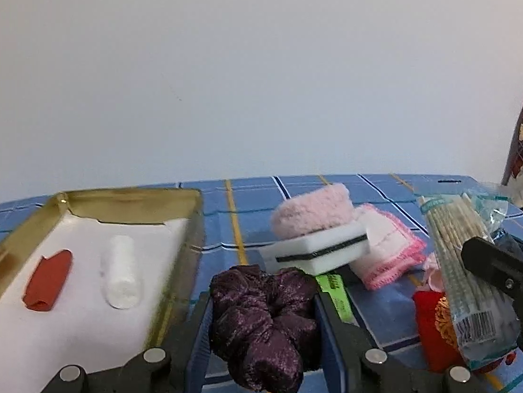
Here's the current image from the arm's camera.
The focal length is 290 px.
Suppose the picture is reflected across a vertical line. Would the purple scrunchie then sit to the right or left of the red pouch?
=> Right
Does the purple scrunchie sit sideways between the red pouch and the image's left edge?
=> Yes
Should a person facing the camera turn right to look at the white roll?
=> Yes
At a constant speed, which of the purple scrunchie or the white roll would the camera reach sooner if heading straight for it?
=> The purple scrunchie
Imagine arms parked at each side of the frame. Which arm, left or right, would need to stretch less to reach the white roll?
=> Left
